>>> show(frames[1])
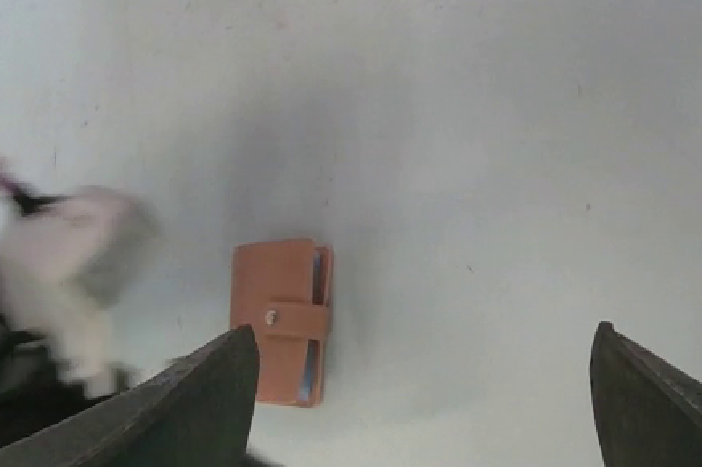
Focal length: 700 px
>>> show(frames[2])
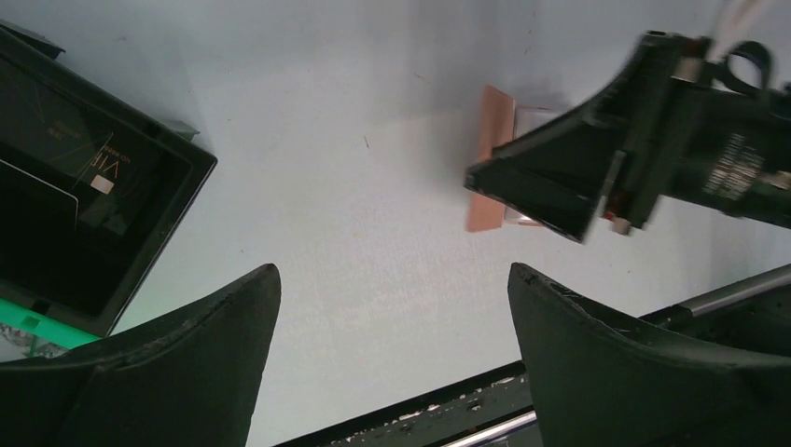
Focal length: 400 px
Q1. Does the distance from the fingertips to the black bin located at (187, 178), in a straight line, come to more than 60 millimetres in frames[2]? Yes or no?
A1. Yes.

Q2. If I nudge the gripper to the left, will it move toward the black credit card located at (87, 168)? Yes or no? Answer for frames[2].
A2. Yes.

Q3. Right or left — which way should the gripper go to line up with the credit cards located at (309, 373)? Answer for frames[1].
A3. Left.

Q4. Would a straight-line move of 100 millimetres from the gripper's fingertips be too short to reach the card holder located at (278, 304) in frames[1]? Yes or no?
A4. Yes.

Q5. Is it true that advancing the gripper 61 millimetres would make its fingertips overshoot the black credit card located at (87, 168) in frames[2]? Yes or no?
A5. No.

